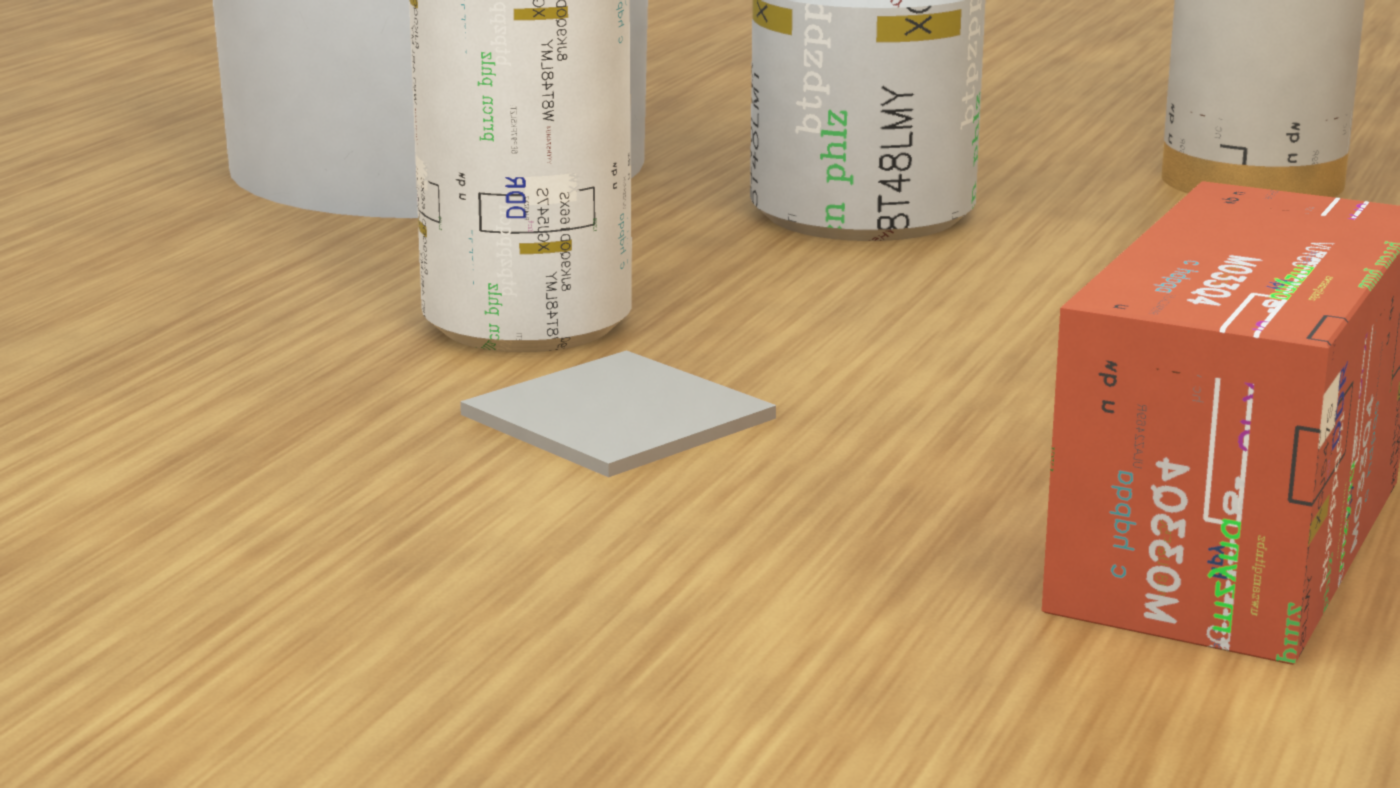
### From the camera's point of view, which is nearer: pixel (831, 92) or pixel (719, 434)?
Pixel (719, 434) is nearer.

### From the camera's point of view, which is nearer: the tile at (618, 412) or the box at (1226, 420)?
The box is nearer.

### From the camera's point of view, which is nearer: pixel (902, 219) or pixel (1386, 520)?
Pixel (1386, 520) is nearer.

